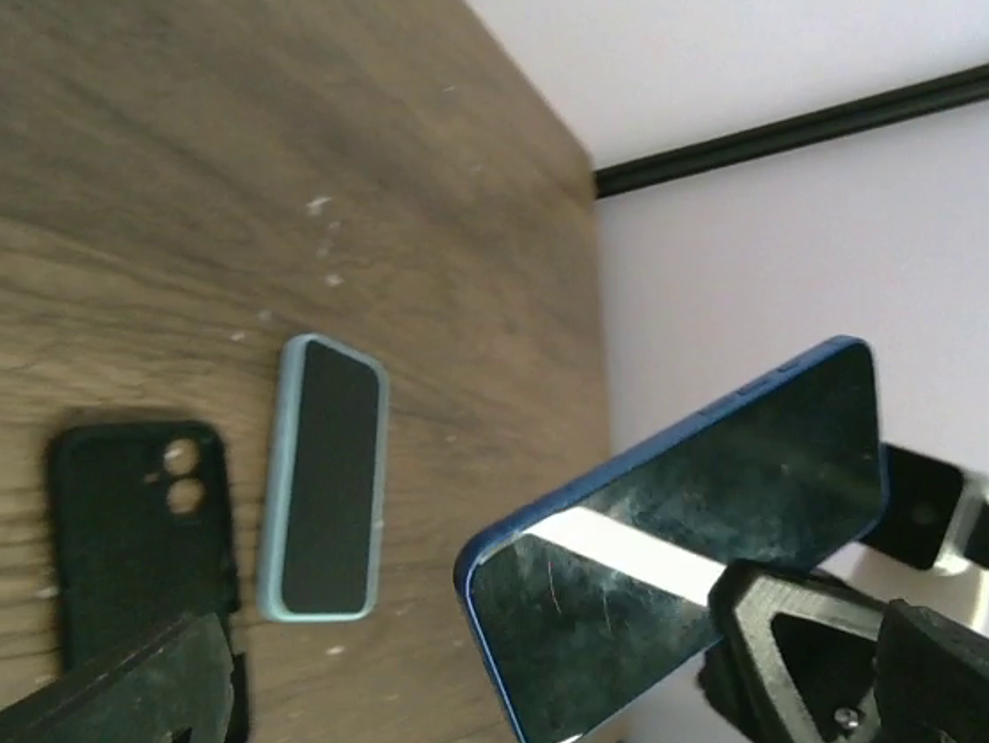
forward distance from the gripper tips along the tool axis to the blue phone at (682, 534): 3 inches
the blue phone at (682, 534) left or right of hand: right
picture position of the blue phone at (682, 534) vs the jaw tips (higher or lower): higher
